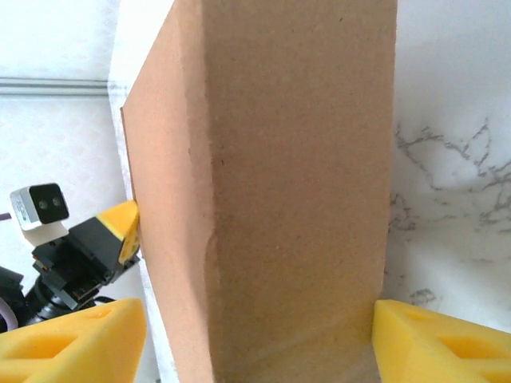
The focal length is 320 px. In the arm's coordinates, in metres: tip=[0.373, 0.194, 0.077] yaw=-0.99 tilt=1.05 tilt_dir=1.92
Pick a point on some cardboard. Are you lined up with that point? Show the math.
Cardboard: pixel (258, 108)
Spot straight below the gripper: (257, 315)
Error right in the image ≈ 0.011 m
Error up in the image ≈ 0.059 m
Image right, in the arm's axes = (cos(yaw), sin(yaw)) = (cos(-0.99), sin(-0.99)) = (0.549, -0.836)
Image up, in the arm's axes = (-sin(yaw), cos(yaw)) = (0.836, 0.549)
Move = error right × image right + error up × image up = 0.011 × (0.549, -0.836) + 0.059 × (0.836, 0.549) = (0.055, 0.023) m
Goal = tip + move = (0.373, 0.194) + (0.055, 0.023) = (0.428, 0.217) m
Distance to move = √(0.055² + 0.023²) = 0.060 m
Lined up (within 0.02 m)? 0.060 ≥ 0.02, so no
